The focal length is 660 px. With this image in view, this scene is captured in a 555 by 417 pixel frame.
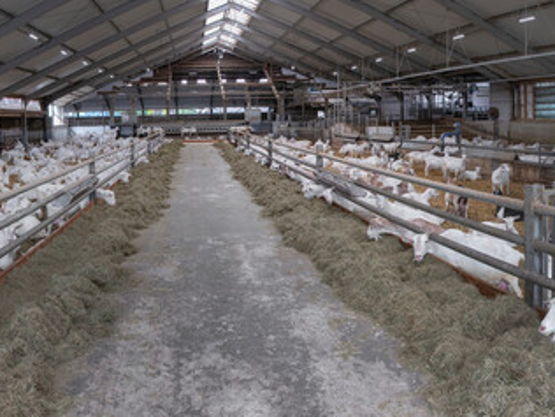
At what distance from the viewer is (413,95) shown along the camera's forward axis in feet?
177

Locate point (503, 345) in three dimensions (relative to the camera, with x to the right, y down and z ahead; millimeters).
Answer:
(1408, 859, 4243)

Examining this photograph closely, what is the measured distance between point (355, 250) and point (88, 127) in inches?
2196

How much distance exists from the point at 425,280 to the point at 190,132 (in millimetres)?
43831

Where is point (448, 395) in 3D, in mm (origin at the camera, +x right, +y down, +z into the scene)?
(992, 1085, 3920)

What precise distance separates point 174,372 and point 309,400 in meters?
0.94

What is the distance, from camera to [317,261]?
7322mm

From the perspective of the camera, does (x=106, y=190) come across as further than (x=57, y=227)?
Yes

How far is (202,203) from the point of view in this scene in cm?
1263

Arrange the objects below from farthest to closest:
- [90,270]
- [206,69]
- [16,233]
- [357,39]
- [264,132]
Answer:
1. [206,69]
2. [264,132]
3. [357,39]
4. [16,233]
5. [90,270]

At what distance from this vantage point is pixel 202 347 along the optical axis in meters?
4.76

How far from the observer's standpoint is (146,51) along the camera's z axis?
4490 centimetres

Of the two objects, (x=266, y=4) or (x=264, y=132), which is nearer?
(x=266, y=4)

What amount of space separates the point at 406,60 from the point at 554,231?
3722 centimetres

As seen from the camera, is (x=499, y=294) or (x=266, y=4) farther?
(x=266, y=4)

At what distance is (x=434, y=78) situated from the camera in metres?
45.8

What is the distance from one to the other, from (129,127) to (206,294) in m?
46.2

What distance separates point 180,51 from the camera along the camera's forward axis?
2145 inches

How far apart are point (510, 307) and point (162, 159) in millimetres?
19828

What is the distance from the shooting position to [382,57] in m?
40.1

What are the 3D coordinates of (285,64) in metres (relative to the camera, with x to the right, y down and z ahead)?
(0.65, -12.81, 58.80)

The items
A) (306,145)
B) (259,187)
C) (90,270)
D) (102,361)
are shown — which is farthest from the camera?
(306,145)

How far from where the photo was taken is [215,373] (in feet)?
14.1
